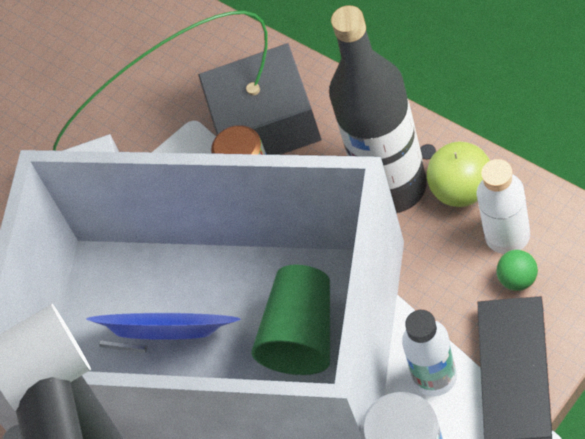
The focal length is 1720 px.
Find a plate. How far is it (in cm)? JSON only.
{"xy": [163, 329], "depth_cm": 170.8}
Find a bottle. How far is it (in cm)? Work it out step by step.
Position in the image: (428, 354)
Edges: (406, 359), (450, 346)
Size in pixels = √((450 - 406)² + (359 - 346)²) = 46 px
Real size ≈ 4.4 cm
Depth = focal length × real size / size in pixels = 1720 × 4.4 / 46 = 164.5 cm
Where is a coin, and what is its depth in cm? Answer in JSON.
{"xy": [427, 151], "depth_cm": 189.4}
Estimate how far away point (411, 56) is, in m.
3.04
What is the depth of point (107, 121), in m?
2.00
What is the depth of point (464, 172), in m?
1.80
